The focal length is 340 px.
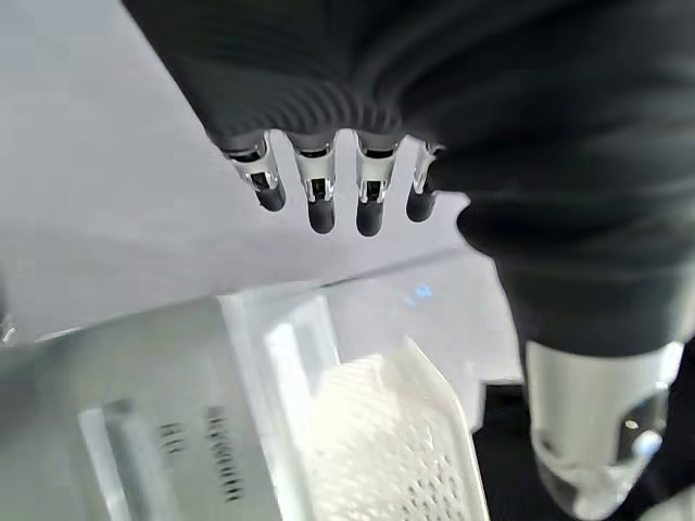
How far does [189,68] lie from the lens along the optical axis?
6.8 centimetres

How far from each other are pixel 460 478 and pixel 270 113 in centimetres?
29.7

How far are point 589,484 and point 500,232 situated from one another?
84 mm

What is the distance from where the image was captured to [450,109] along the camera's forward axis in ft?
0.183

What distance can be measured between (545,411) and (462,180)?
61 millimetres

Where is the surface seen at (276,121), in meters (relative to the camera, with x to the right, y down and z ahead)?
(-0.019, -0.038, 0.082)

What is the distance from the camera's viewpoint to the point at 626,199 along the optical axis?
50 mm

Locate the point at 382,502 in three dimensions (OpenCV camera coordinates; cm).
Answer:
(2.3, 18.5, 28.5)

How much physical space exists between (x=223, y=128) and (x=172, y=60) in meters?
0.022

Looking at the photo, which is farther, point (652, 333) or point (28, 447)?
point (28, 447)

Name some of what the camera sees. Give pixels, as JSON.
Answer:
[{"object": "basket", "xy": [391, 445]}]

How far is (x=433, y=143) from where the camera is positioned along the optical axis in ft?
0.219

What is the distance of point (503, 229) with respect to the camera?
0.062m

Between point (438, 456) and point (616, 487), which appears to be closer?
point (616, 487)

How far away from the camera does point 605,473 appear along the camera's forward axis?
0.090 meters

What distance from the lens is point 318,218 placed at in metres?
0.219

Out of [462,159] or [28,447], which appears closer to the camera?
[462,159]

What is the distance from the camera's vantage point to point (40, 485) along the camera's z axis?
210 mm
